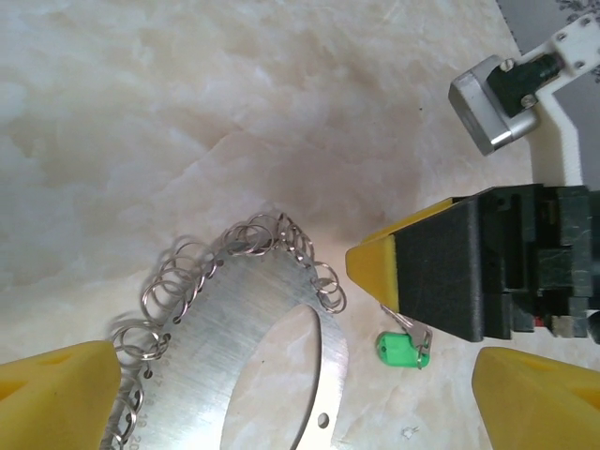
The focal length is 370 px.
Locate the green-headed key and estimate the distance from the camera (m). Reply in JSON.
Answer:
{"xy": [398, 349], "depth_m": 0.261}

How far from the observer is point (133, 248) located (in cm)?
19.7

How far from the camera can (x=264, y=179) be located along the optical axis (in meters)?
0.249

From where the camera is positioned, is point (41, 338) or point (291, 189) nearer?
point (41, 338)

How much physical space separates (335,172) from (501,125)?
4.99 inches

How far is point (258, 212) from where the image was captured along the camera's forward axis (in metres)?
0.240

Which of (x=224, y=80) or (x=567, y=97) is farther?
(x=567, y=97)

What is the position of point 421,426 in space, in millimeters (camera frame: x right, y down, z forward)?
(90, 139, 257)

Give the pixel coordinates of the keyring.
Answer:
(248,323)

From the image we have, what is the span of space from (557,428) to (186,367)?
169 millimetres

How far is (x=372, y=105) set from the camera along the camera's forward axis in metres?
0.324

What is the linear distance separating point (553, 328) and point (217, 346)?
0.160 m

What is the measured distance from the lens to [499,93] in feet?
0.554

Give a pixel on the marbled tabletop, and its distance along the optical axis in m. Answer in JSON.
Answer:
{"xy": [140, 112], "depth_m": 0.219}

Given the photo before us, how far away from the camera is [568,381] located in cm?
7.1

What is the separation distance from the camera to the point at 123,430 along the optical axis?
173 mm

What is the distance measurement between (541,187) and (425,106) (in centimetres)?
23.4

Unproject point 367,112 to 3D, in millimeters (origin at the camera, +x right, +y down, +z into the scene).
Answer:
(64, -100, 319)

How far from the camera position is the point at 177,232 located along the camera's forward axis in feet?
0.691

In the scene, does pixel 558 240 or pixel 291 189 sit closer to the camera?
pixel 558 240
